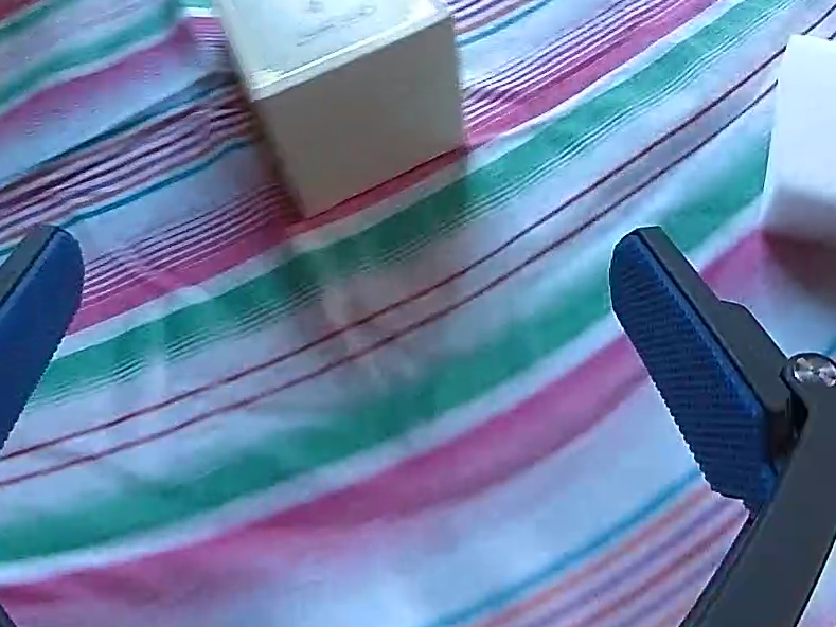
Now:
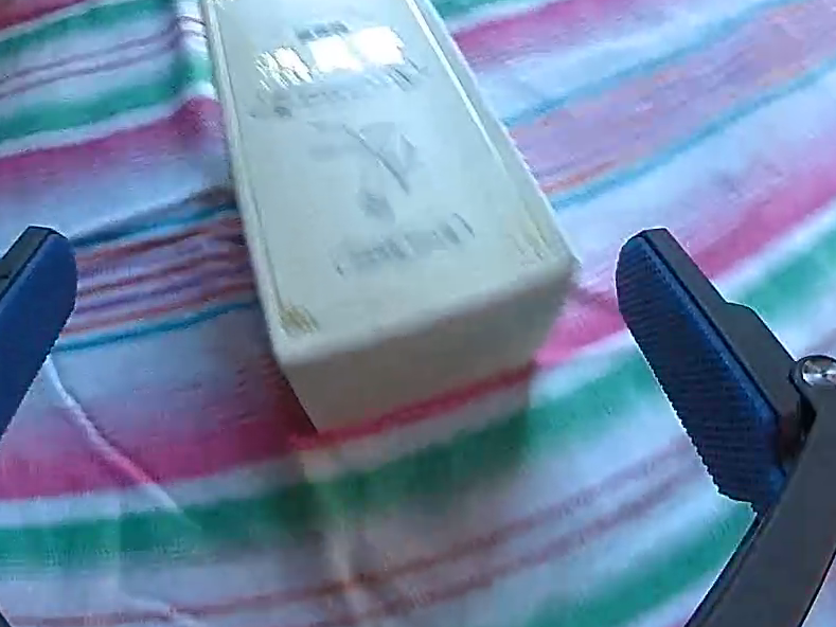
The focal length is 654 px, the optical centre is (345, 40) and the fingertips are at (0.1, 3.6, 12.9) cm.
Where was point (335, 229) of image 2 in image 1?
[290, 26]
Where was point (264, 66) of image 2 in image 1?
out of view
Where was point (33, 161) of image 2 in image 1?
[65, 89]
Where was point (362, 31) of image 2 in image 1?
out of view
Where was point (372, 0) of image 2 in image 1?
out of view
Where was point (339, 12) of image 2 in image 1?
out of view
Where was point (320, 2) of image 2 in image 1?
out of view
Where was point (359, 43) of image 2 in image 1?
out of view
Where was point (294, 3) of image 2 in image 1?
out of view
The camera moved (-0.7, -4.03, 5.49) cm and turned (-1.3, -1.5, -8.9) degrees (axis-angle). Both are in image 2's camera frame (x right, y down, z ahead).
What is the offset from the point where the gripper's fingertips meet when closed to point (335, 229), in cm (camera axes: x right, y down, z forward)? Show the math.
Match in image 1: (290, 26)
Lens distortion: small
Corrected for the turn = (290, 26) rotated by (1.3, 1.5, 8.9) degrees = (311, 4)
Shift in y = 4 - 229 = -225 px
Pixels from centre = 4 - 40 = -36 px
Depth = (focal length * move down - pixels from centre * move ahead) / shift = (654 * (-4.03) - (-36) * 5.49) / (-225) = (-2635.62 - (-197.64)) / (-225) = -2437.98 / (-225) = 10.8 cm
Right of the camera = (x - centre x) * depth / focal length = (335 - 345) * 10.8 / 654 = -0.2 cm
Down from the camera = (y - centre y) * depth / focal length = (229 - 40) * 10.8 / 654 = 3.1 cm
Offset = (right, down, depth) - fingertips = (-0.2, 3.1, 10.8) - (0.1, 3.6, 12.9) = (-0.3, -0.5, -2.1) cm
Is that point where the fingertips would close? yes
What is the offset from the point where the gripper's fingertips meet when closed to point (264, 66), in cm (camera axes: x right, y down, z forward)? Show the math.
Match in image 1: out of view, so can't triangulate
Depth by eye ≈ 13.5 cm
Right of the camera = (x - centre x) * depth / focal length = (264 - 345) * 13.5 / 654 = -1.7 cm
Down from the camera = (y - centre y) * depth / focal length = (66 - 40) * 13.5 / 654 = 0.5 cm
Offset = (right, down, depth) - fingertips = (-1.7, 0.5, 13.5) - (0.1, 3.6, 12.9) = (-1.8, -3.1, 0.6) cm
Is that point where the fingertips would close? no
